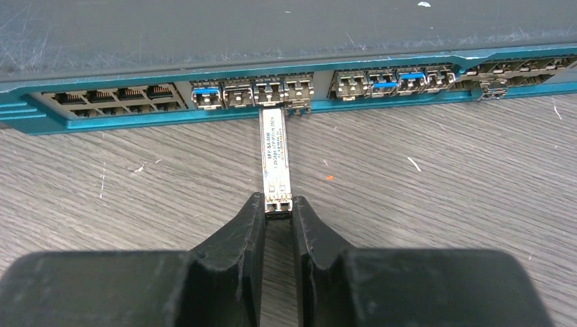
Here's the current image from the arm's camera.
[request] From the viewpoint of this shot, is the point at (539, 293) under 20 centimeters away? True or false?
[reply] True
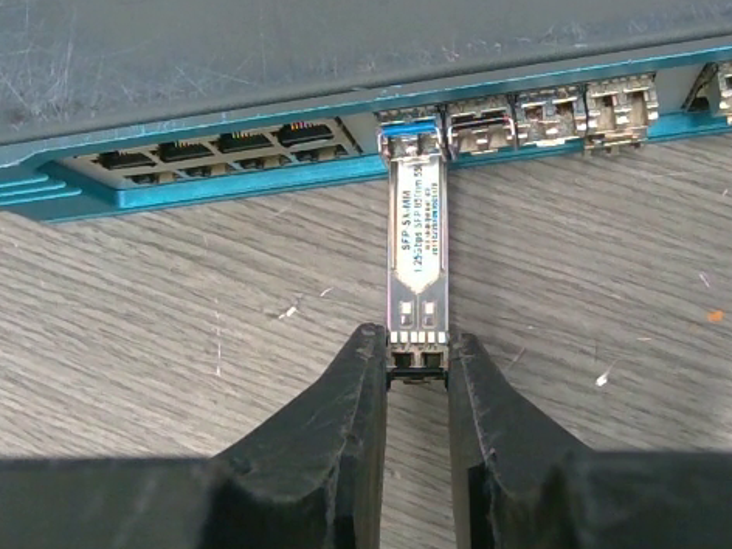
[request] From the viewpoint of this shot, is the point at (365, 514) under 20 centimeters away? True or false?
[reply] True
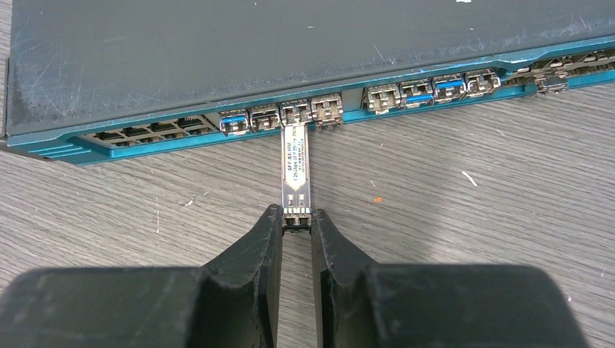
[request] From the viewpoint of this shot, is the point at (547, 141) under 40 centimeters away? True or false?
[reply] True
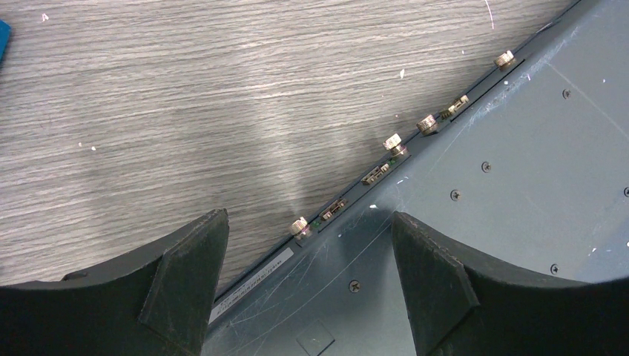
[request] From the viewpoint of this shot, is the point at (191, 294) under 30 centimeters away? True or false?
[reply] True
